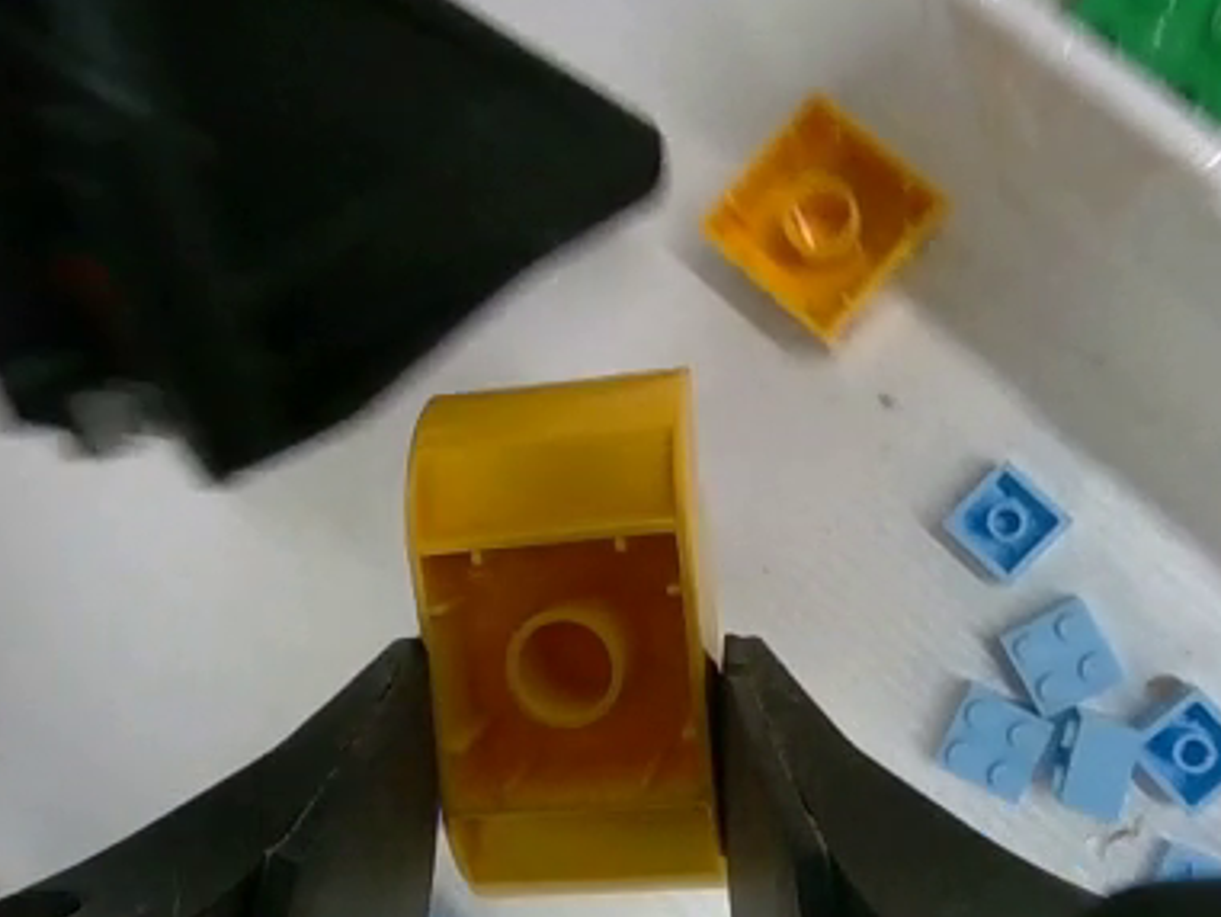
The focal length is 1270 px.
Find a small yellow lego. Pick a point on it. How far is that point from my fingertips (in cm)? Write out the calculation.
Where the fingertips would meet: at (583, 670), depth ≈ 14.9 cm
Small yellow lego: at (825, 216), depth ≈ 21.8 cm
Ahead = object depth - fingertip depth = 21.8 - 14.9 = 6.9 cm
Right of the fingertips ≈ 3.9 cm
Down from the fingertips ≈ -6.9 cm
Distance = √(ahead² + right² + down²) = √(6.9² + 3.9² + (-6.9)²) = 10.5 cm
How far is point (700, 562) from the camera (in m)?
0.137
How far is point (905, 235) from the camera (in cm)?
21.3
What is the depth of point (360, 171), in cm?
15.4
